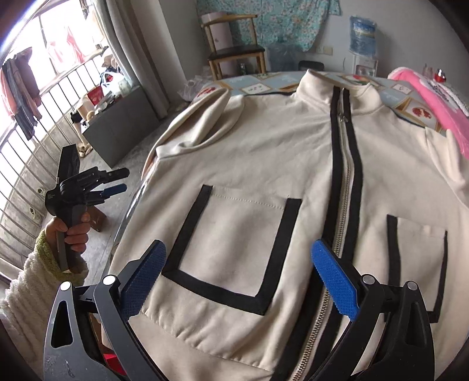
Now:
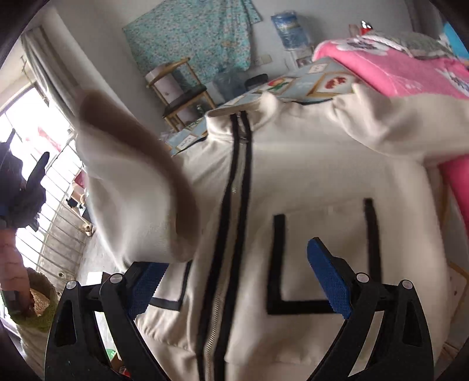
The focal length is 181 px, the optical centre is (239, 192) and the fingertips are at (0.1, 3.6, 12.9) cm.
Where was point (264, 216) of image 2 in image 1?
[375, 209]
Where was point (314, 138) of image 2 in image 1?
[411, 154]
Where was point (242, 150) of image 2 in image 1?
[343, 128]
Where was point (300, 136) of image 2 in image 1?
[399, 145]
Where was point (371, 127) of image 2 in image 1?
[452, 172]
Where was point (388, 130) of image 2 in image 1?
[464, 183]
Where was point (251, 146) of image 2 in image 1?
[353, 129]
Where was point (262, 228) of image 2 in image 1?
[375, 222]
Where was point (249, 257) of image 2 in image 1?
[360, 249]
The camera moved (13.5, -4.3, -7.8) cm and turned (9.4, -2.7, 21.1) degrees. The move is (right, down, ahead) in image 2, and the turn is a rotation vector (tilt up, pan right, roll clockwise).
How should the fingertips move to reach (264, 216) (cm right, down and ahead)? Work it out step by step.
Same point in image 1: (375, 209)
Lens distortion: too large to triangulate
Depth ≈ 23.0 cm
Right of the camera = (x - centre x) * depth / focal length = (264 - 239) * 23.0 / 181 = 3.2 cm
Down from the camera = (y - centre y) * depth / focal length = (216 - 192) * 23.0 / 181 = 3.0 cm
Offset = (right, down, depth) - fingertips = (3.2, 3.0, 23.0) - (0.1, 3.6, 12.9) = (3.1, -0.6, 10.1) cm
Between the fingers? no
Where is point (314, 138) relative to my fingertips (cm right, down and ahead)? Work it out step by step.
Same point in image 1: (411, 154)
Lens distortion: too large to triangulate
Depth ≈ 25.7 cm
Right of the camera ≈ 11.9 cm
Down from the camera ≈ -8.4 cm
Offset = (right, down, depth) - fingertips = (11.9, -8.4, 25.7) - (0.1, 3.6, 12.9) = (11.8, -12.0, 12.8) cm
Between the fingers? no
